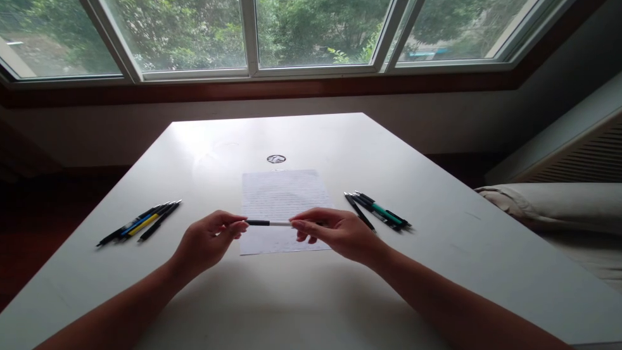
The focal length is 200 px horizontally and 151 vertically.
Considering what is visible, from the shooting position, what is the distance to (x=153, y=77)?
3.474 ft

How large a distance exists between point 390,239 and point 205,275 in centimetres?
35.1

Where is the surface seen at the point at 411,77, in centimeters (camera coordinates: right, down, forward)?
(58.5, -78.4, 144.8)

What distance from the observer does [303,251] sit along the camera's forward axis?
0.359 metres

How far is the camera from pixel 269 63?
262.67 inches

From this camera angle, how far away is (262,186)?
0.498 meters

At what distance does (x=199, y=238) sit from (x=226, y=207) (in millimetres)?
187

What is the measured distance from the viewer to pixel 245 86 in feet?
4.233

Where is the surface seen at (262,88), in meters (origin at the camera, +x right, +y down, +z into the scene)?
(-0.329, -0.756, 1.319)

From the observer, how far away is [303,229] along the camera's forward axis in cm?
28.2

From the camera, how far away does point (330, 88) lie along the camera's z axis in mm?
1481

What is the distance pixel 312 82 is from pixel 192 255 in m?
1.482

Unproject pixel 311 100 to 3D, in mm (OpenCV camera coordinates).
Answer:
(-15, -736, 1587)

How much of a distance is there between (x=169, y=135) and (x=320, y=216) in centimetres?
78.9

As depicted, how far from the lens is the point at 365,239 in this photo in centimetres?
27.0

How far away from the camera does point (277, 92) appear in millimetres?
1406

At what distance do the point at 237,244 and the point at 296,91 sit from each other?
1.458 metres
